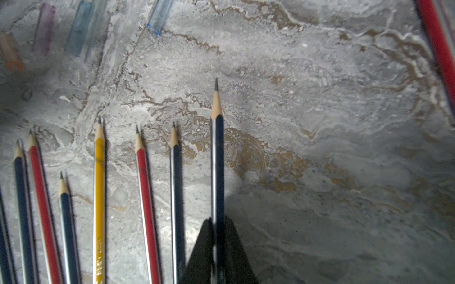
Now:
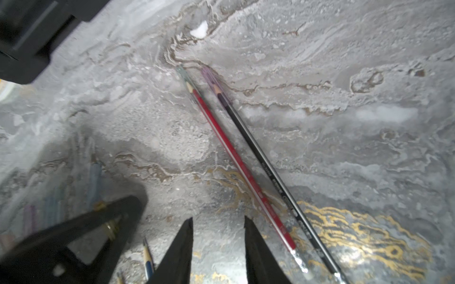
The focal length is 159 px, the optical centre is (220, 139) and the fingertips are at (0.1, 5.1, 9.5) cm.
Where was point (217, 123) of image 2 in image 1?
out of view
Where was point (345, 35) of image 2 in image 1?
out of view
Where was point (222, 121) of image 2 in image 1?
out of view
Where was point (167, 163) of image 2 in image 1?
[297, 6]
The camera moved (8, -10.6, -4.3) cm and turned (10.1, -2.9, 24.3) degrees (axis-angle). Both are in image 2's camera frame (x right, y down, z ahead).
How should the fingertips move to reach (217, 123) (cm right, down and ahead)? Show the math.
Match in image 1: out of view, so can't triangulate
Depth by eye ~ 15.4 cm
Right of the camera ~ -0.2 cm
Down from the camera ~ -1.4 cm
Offset = (right, down, depth) - fingertips = (-0.2, -1.4, 15.4) - (0.1, 5.1, 9.5) = (-0.3, -6.5, 5.9) cm
Between the fingers? no
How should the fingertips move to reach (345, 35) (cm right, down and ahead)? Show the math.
Match in image 1: out of view, so can't triangulate
Depth by eye ~ 12.9 cm
Right of the camera ~ 10.2 cm
Down from the camera ~ -7.8 cm
Offset = (right, down, depth) - fingertips = (10.2, -7.8, 12.9) - (0.1, 5.1, 9.5) = (10.1, -12.9, 3.4) cm
Between the fingers? no
